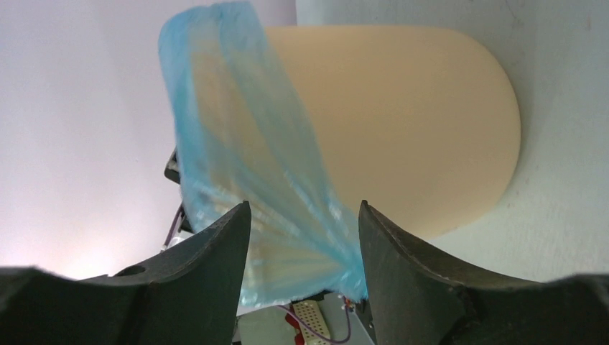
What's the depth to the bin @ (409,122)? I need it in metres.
0.210
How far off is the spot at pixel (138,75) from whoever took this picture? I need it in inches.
28.9
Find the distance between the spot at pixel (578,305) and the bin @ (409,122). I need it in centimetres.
18.7
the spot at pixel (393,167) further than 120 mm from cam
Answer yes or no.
Yes.
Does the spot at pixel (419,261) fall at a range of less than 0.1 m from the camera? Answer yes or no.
Yes.
